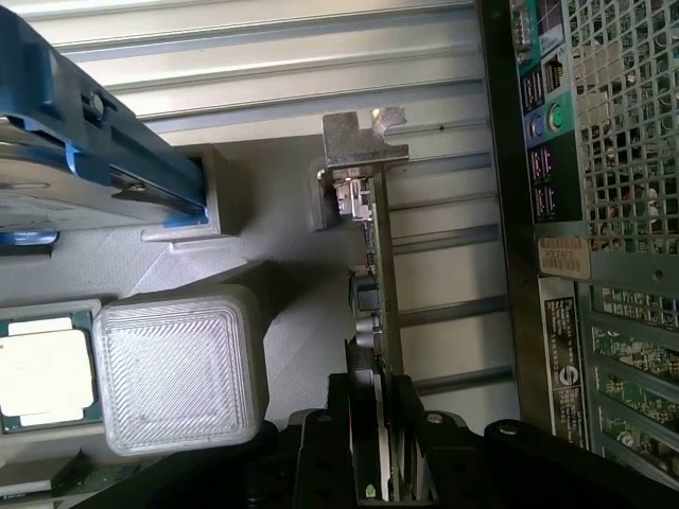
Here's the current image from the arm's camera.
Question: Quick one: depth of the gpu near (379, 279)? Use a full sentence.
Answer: Along the camera's viewing axis, the gpu near (379, 279) is 14.1 cm out.

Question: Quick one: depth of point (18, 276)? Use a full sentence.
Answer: Along the camera's viewing axis, point (18, 276) is 20.5 cm out.

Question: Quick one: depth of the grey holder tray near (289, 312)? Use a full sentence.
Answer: Along the camera's viewing axis, the grey holder tray near (289, 312) is 21.6 cm out.

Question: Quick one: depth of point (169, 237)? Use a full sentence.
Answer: Along the camera's viewing axis, point (169, 237) is 17.8 cm out.

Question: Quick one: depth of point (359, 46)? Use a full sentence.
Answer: Along the camera's viewing axis, point (359, 46) is 21.9 cm out.

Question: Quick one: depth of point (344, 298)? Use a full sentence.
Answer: Along the camera's viewing axis, point (344, 298) is 21.8 cm out.

